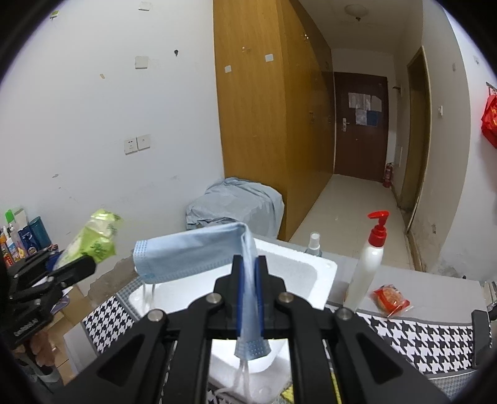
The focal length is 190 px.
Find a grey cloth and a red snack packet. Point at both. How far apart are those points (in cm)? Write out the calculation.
Grey cloth: at (232, 199), depth ≈ 132.5 cm
Red snack packet: at (390, 300), depth ≈ 25.4 cm
Offset across the image ≈ 45.8 cm
Depth offset = 132.5 - 25.4 = 107.1 cm
Straight-line distance = √(offset across the image² + depth offset²) = √(45.8² + 107.1²) = 116.5 cm
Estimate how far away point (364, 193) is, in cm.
253.8
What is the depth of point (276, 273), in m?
0.232
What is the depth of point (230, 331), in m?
0.065
